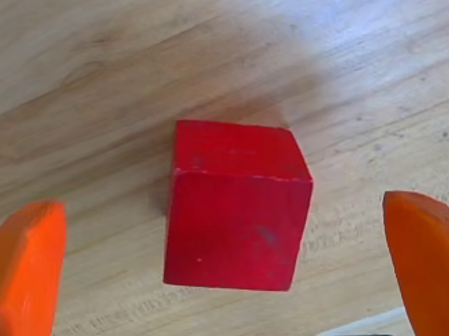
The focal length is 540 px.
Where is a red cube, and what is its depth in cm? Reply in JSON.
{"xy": [240, 194], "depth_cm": 14.8}
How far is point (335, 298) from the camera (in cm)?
22.1
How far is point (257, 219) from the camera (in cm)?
15.2
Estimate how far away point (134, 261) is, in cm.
21.1
